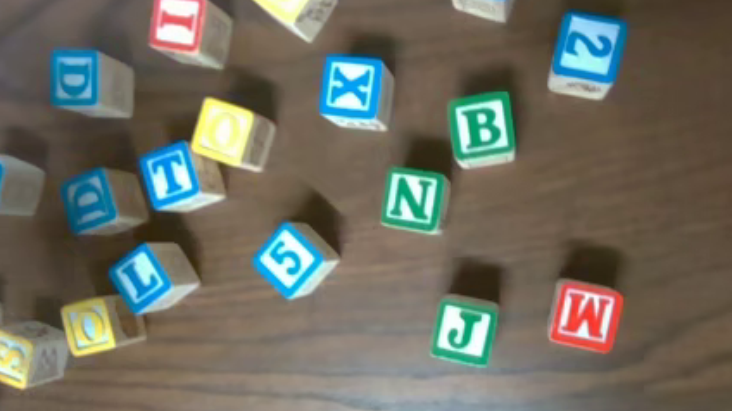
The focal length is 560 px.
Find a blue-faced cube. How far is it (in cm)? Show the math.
Position in the image: (297, 258)
Edges: (271, 236), (319, 283)
Size in the image = sqrt((319 - 271)**2 + (283 - 236)**2) = 67 px
Physical size ~ 3.5 cm
Depth = focal length * physical size / size in the image = 560 * 3.5 / 67 = 29.3 cm
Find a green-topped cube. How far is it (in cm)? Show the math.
Position in the image: (416, 189)
Edges: (410, 231), (420, 171)
Size in the image = sqrt((420 - 410)**2 + (231 - 171)**2) = 61 px
Physical size ~ 3.0 cm
Depth = focal length * physical size / size in the image = 560 * 3.0 / 61 = 27.5 cm
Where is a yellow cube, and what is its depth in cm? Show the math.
Position in the image: (102, 325)
Edges: (97, 297), (110, 349)
Size in the image = sqrt((110 - 97)**2 + (349 - 297)**2) = 54 px
Physical size ~ 3.0 cm
Depth = focal length * physical size / size in the image = 560 * 3.0 / 54 = 31.1 cm
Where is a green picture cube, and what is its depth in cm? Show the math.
Position in the image: (482, 125)
Edges: (478, 96), (487, 164)
Size in the image = sqrt((487 - 478)**2 + (164 - 96)**2) = 69 px
Physical size ~ 3.3 cm
Depth = focal length * physical size / size in the image = 560 * 3.3 / 69 = 26.8 cm
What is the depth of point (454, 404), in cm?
31.8
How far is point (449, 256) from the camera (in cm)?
31.2
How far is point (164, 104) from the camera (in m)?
0.333
